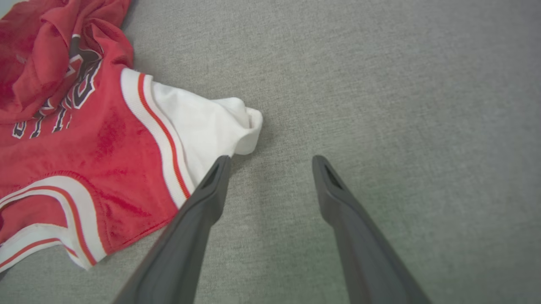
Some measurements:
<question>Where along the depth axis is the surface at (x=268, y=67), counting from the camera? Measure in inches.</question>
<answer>Somewhere near 6.5 inches.</answer>
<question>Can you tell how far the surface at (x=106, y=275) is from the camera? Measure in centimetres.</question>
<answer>Maybe 14.3 centimetres.</answer>
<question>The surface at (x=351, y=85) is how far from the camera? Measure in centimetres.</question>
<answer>It's about 14.6 centimetres away.</answer>
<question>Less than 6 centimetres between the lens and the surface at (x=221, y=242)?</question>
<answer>No.</answer>
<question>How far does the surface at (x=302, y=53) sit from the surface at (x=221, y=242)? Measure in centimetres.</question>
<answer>~15.1 centimetres</answer>
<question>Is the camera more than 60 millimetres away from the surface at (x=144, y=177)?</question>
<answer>Yes.</answer>
